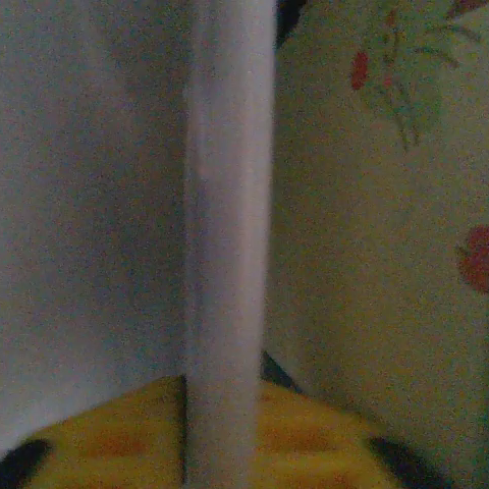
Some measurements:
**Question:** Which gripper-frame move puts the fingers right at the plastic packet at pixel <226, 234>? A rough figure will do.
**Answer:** Right by 2 mm, up by 48 mm, back by 14 mm.

